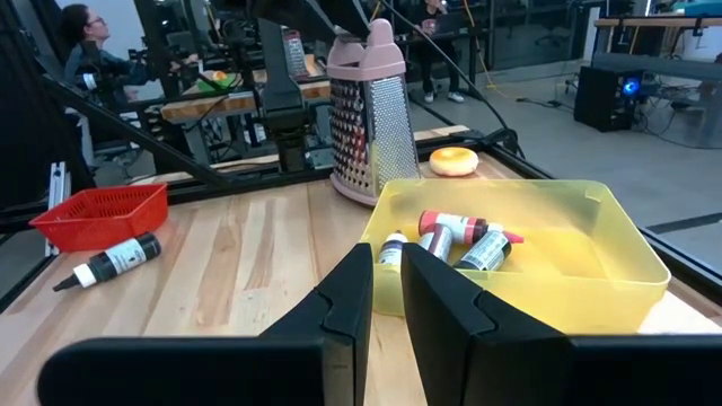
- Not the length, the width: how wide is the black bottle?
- 34 mm
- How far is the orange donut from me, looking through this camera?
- 627 mm
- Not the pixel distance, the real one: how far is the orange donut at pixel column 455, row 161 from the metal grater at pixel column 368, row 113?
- 201 mm
